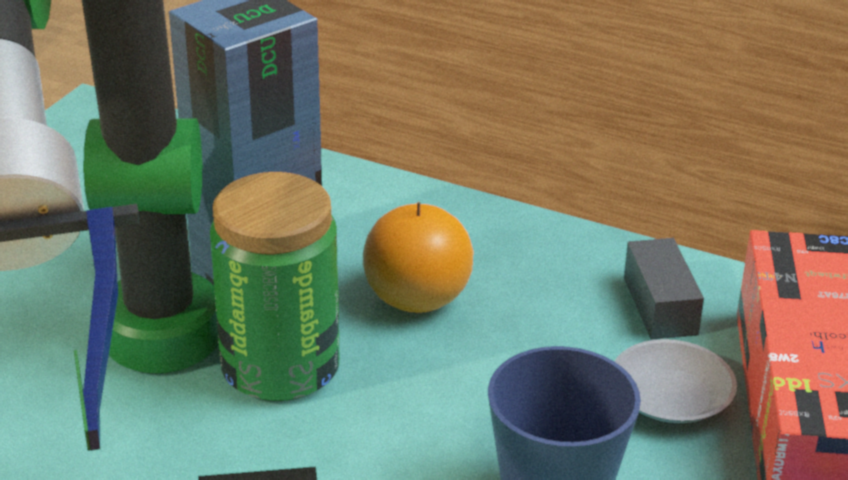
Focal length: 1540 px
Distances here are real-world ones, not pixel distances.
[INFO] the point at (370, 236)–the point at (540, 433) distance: 20cm
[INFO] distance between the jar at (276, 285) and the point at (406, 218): 14cm
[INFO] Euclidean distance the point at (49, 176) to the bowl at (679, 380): 45cm
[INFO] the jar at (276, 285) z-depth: 91cm
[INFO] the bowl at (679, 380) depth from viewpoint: 98cm
